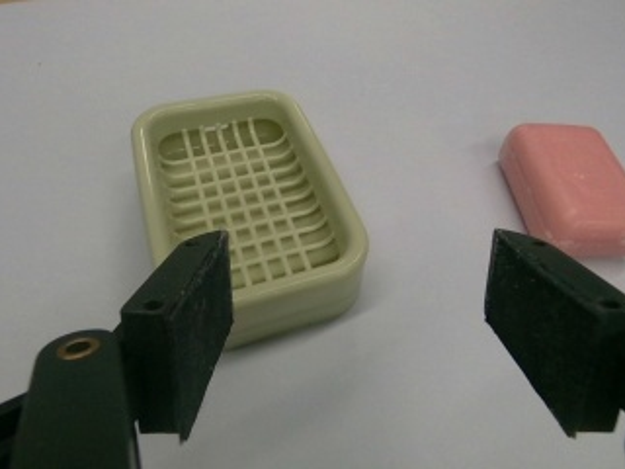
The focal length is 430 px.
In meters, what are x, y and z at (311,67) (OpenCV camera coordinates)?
(-0.001, -0.118, 0.299)

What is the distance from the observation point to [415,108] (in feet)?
0.920

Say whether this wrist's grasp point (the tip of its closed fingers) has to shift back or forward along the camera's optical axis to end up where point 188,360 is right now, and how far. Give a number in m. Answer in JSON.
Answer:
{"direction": "back", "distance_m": 0.039}

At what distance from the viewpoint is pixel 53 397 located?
57mm

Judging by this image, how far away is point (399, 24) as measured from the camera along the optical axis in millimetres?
346

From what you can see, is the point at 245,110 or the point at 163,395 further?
the point at 245,110

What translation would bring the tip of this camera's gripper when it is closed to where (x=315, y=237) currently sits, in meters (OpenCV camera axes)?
(-0.009, -0.006, 0.079)

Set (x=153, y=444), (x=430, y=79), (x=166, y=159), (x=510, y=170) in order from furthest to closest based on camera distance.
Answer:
(x=430, y=79) → (x=510, y=170) → (x=166, y=159) → (x=153, y=444)

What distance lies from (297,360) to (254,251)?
0.164 ft

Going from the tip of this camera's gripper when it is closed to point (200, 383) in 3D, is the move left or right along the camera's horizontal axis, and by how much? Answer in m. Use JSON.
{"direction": "left", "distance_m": 0.032}

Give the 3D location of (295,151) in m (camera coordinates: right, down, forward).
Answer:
(-0.008, -0.042, 0.215)

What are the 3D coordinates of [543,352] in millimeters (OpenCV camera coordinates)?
(44, 23, 80)

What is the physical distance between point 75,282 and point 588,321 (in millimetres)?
190

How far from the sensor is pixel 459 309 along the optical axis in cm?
19.2

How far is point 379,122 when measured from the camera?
268 mm

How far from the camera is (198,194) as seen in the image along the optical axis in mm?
204

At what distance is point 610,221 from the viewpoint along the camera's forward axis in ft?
0.644

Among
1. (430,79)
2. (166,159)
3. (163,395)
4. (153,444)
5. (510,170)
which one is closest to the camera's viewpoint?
(163,395)

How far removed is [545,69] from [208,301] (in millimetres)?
342

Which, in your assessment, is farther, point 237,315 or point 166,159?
point 166,159

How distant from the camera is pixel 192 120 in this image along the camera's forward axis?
21.8cm

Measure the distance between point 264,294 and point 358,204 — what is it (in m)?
0.090

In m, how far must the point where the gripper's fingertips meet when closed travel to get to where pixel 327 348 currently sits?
0.075

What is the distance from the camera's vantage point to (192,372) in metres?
0.077

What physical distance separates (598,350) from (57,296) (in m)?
0.193

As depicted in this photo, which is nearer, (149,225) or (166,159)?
(149,225)

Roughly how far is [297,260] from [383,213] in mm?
62
